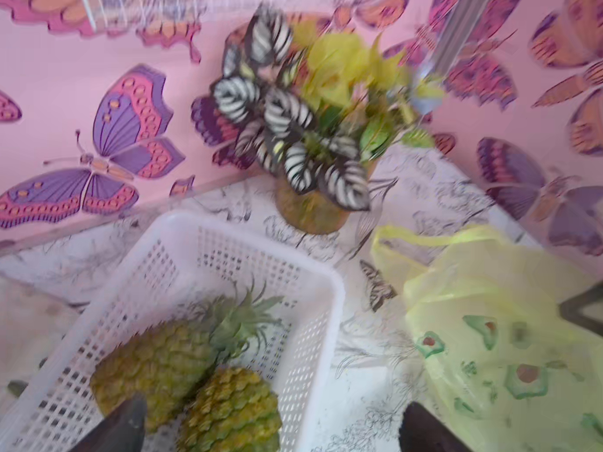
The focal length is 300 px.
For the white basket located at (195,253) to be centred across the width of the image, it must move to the right.
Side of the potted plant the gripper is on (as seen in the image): left
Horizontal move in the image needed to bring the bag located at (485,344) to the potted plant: left.
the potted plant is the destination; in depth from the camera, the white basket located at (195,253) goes closer
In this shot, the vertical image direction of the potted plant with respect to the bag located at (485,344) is up.
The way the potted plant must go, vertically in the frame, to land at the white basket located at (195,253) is down.
